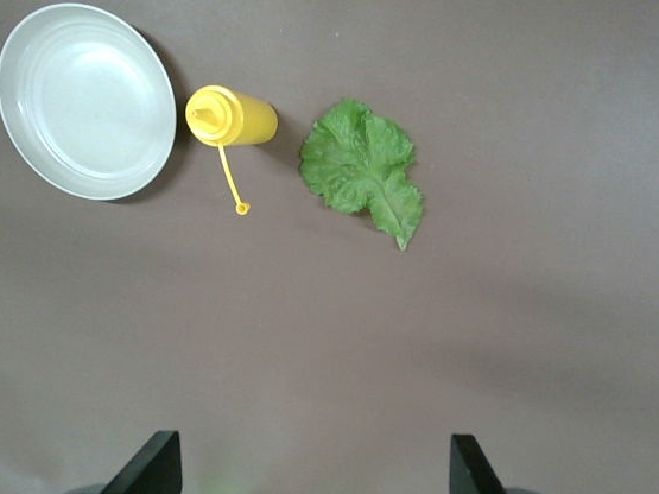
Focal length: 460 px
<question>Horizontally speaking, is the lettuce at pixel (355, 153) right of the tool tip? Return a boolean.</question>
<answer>true</answer>
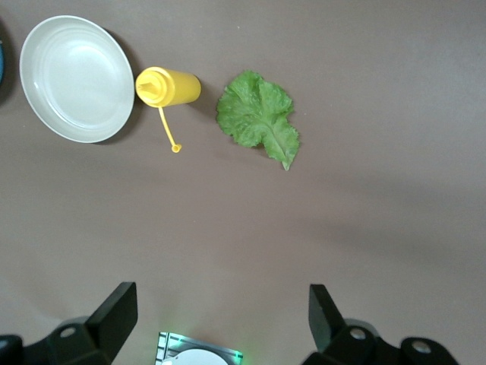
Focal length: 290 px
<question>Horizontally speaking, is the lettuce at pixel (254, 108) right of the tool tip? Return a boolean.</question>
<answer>true</answer>
